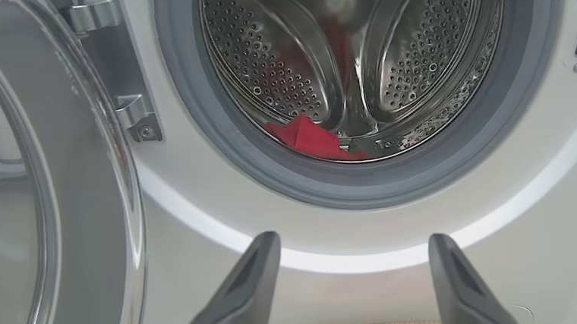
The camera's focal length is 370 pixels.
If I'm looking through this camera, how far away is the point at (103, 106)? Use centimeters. The point at (103, 106) has a depth from the camera of 27.2 centimeters.
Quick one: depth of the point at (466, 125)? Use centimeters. The range from the camera to the point at (466, 125) is 33.6 centimeters.
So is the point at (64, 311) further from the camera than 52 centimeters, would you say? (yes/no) No
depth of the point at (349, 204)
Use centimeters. The camera is separated from the point at (349, 204) by 36.9 centimeters.
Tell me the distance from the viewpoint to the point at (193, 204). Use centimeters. The camera sees the point at (193, 204) at a depth of 37.9 centimeters.
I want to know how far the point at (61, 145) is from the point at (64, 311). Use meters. In the real scene, the point at (61, 145) and the point at (64, 311) are separated by 0.096 meters, point to point.
